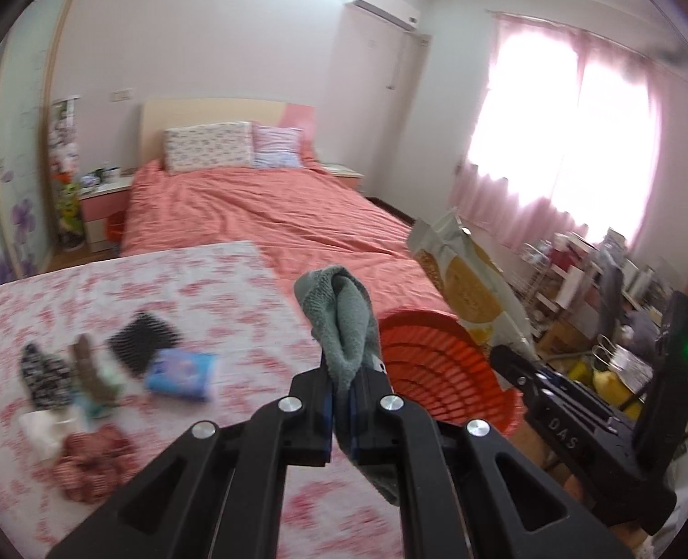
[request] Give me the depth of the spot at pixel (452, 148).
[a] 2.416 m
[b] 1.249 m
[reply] a
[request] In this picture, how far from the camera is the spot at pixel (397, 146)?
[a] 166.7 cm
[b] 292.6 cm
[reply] b
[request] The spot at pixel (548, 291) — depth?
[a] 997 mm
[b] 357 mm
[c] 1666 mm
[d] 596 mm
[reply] c
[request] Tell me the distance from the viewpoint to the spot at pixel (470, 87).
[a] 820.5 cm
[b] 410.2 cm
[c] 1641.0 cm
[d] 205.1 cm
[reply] d
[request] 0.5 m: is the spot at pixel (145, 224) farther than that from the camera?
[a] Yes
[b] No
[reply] a
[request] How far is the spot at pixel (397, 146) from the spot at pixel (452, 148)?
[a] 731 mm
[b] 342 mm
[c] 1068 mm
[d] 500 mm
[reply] a
